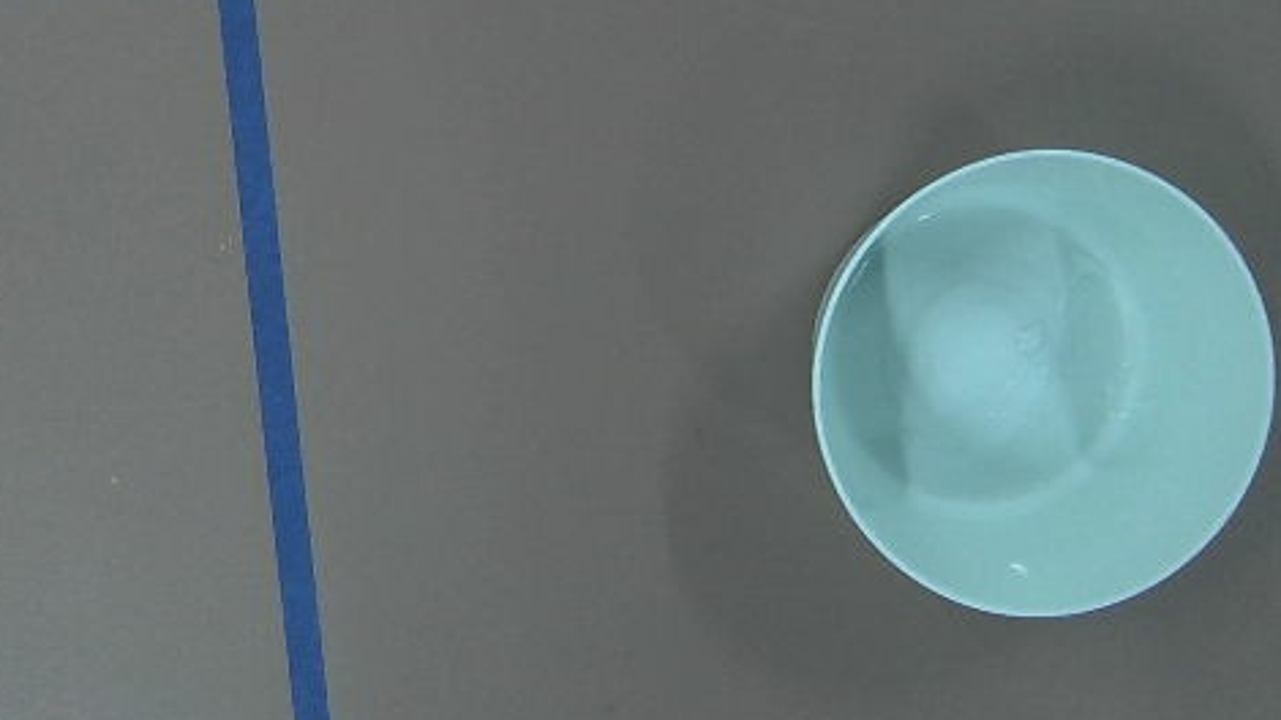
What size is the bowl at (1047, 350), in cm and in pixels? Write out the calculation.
Real size ≈ 12.9 cm
Edges: (1043, 151), (1043, 615)
Size in the image = 615 - 151 = 464 px
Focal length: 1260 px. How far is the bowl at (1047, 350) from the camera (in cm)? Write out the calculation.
Distance from the camera = focal length * real size / size in the image = 1260 * 12.9 / 464 = 35.0 cm
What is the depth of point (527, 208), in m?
0.363
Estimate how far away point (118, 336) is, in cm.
36.0
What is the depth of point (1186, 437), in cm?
35.6
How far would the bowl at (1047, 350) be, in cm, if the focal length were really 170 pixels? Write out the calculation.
Distance from the camera = focal length * real size / size in the image = 170 * 12.9 / 464 = 4.7 cm
